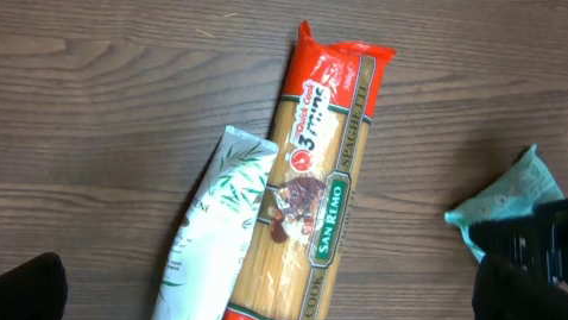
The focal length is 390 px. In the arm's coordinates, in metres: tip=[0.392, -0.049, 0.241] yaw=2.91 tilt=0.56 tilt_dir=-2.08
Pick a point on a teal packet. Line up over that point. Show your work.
Teal packet: pixel (525, 187)
Going straight down, the gripper lands at: (218, 204)
Offset right in the picture ≈ 0.284 m
Offset up in the picture ≈ 0.011 m
Picture right, in the arm's axes = (cos(yaw), sin(yaw)) = (cos(2.91), sin(2.91)) = (-0.973, 0.230)
Picture up, in the arm's axes = (-sin(yaw), cos(yaw)) = (-0.230, -0.973)
Move = offset right × picture right + offset up × picture up = 0.284 × (-0.973, 0.230) + 0.011 × (-0.230, -0.973) = (-0.279, 0.055) m
New position = tip + move = (0.392, -0.049) + (-0.279, 0.055) = (0.113, 0.006) m
Length of the move = √((-0.279)² + 0.055²) = 0.284 m
Already lined up (within 0.02 m)? 0.284 ≥ 0.02, so no
